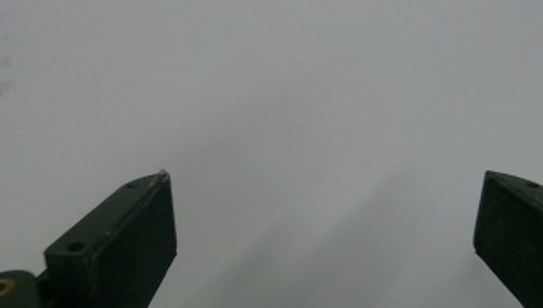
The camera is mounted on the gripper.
### Which one is less deep in the scene, the surface at 321,163 or the surface at 362,63?
the surface at 321,163

### Please report the distance between the lens and the surface at 115,136.
174 mm

### What is the Euclidean distance between the surface at 89,182 and the surface at 115,136?
25 mm

